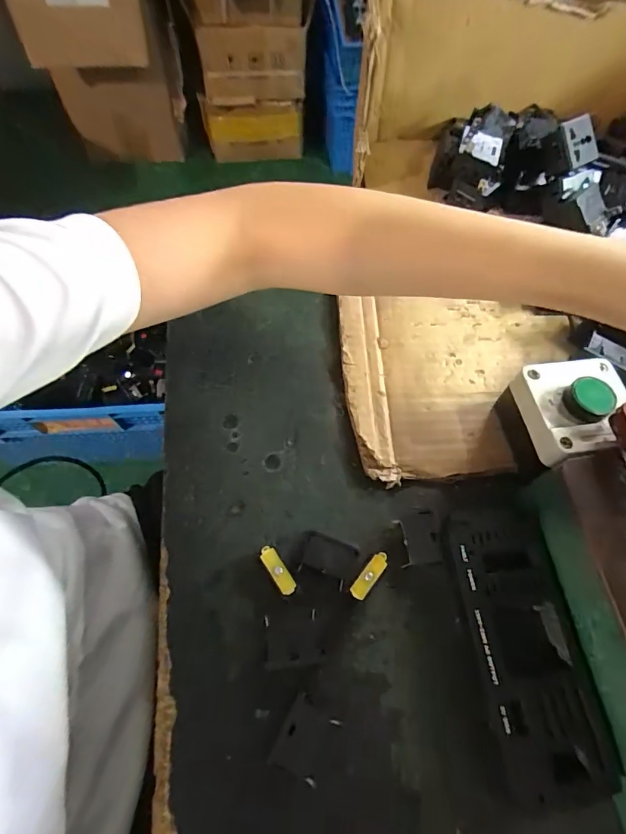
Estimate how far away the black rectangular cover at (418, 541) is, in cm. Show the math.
Edges: (418, 509), (418, 566)
Actual size ≈ 3.7 cm
Size in the image = 566 - 509 = 57 px
Focal length ≈ 450 px
Depth = focal length · actual size / size in the image = 450 · 3.7 / 57 = 29.2 cm
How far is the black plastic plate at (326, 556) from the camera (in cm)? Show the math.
Edges: (301, 545), (358, 565)
Actual size ≈ 3.9 cm
Size in the image = √((358 - 301)² + (565 - 545)²) = 60 px
Depth = focal length · actual size / size in the image = 450 · 3.9 / 60 = 29.2 cm
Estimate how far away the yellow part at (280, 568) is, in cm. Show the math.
Edges: (263, 547), (292, 594)
Actual size ≈ 3.3 cm
Size in the image = √((292 - 263)² + (594 - 547)²) = 55 px
Depth = focal length · actual size / size in the image = 450 · 3.3 / 55 = 27.0 cm
